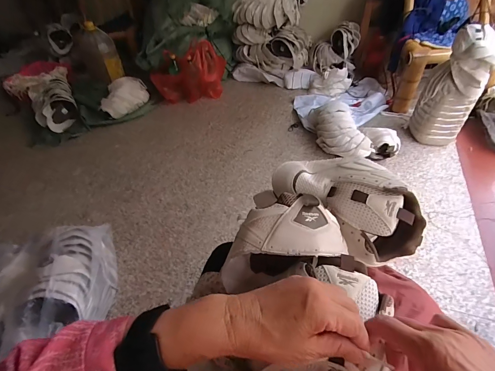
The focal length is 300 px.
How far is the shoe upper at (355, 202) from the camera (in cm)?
43.0
